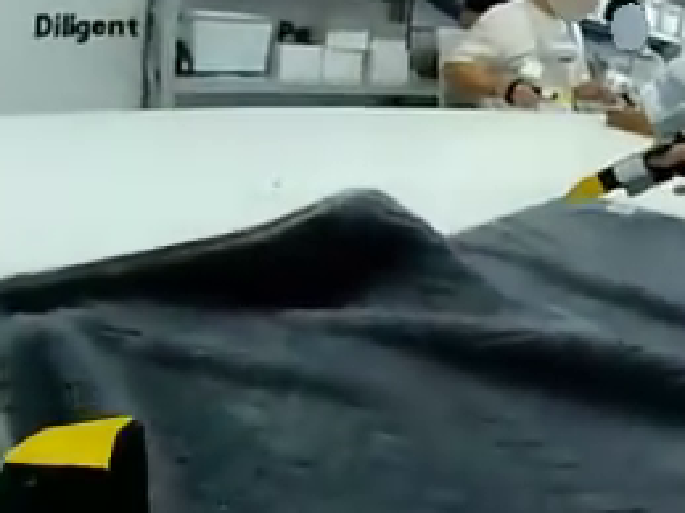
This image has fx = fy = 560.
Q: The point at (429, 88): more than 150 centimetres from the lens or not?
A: Yes
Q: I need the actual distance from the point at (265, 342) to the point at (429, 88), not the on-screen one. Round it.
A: 266 centimetres
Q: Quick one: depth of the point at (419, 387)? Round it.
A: 26 centimetres
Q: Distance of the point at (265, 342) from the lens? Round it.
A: 29 centimetres
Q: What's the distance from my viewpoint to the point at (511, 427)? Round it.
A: 23 centimetres
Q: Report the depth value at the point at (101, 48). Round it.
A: 239 centimetres
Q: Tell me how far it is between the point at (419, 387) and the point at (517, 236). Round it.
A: 25 centimetres
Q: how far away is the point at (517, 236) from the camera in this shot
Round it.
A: 47 centimetres
